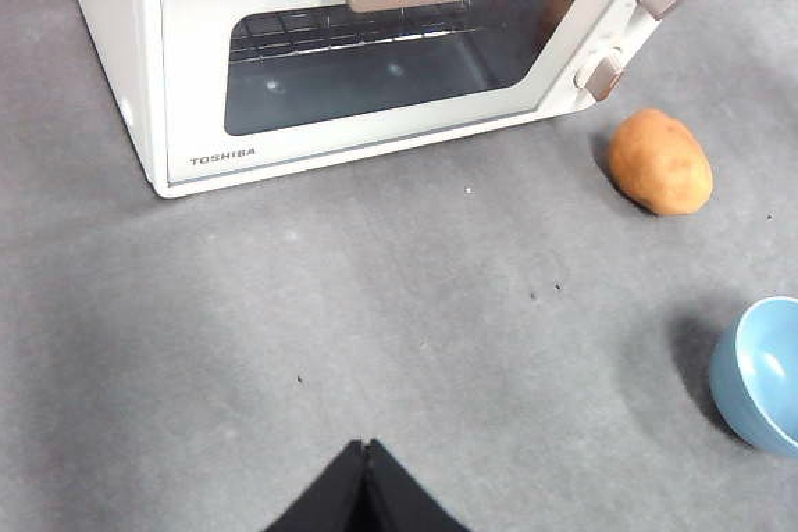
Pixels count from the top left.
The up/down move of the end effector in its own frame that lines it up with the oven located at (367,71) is 9.0 centimeters up.
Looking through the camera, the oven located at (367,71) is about 48.5 centimeters away.
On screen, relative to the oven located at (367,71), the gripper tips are lower.
